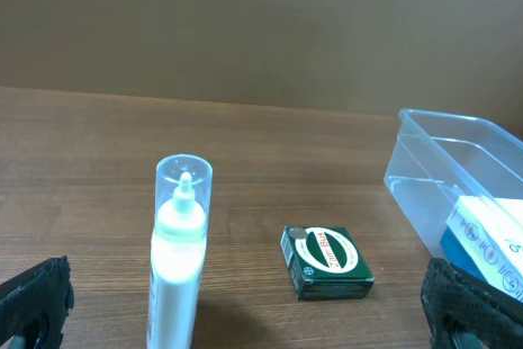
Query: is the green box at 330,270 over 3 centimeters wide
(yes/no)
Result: yes
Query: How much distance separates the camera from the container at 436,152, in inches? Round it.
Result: Its depth is about 14 inches.
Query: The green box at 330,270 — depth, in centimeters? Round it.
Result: Its depth is about 30 centimeters.
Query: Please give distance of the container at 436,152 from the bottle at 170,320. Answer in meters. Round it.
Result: approx 0.30 meters
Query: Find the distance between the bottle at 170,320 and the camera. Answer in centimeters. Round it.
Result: Roughly 20 centimeters from the viewpoint.
